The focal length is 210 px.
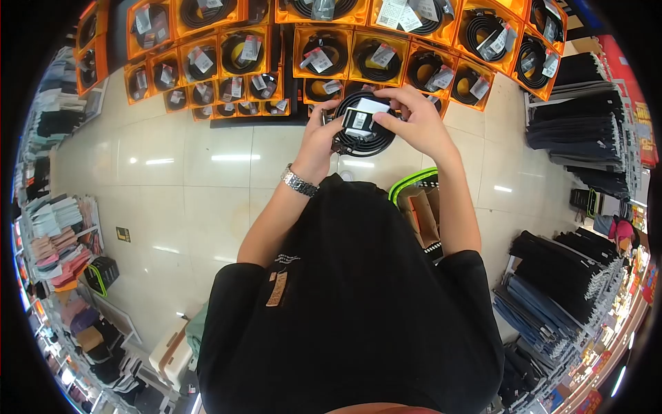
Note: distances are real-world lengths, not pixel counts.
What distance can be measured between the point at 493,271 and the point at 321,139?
2.46 metres

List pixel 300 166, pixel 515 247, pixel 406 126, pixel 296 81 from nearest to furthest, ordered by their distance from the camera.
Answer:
1. pixel 406 126
2. pixel 300 166
3. pixel 296 81
4. pixel 515 247

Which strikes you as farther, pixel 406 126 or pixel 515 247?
pixel 515 247

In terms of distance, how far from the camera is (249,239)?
0.35 metres

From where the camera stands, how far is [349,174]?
4.749 ft

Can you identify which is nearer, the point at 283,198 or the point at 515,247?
the point at 283,198

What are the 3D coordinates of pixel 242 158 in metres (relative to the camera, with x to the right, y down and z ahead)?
(-0.664, -0.392, 1.321)

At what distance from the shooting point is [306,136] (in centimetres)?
31.7

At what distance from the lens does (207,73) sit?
440 mm

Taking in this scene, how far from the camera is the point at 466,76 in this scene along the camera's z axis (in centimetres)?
46.6

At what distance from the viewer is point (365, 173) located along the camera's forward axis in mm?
1489

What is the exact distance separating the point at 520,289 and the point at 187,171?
3.17 m

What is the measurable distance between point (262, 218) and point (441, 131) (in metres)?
0.31

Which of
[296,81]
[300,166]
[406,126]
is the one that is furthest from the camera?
[296,81]

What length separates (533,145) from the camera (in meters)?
1.37

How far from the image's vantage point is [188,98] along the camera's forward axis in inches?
26.29

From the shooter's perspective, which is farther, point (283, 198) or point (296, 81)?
point (296, 81)

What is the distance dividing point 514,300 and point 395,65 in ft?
7.50

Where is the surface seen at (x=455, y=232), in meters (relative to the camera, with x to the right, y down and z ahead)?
(0.202, 0.029, 0.331)

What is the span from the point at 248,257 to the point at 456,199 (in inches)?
14.42

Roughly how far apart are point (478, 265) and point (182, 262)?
207.7 centimetres

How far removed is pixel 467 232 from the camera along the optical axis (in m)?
0.33

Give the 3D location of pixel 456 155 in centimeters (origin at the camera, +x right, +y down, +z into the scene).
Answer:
(17.4, -9.0, 27.2)
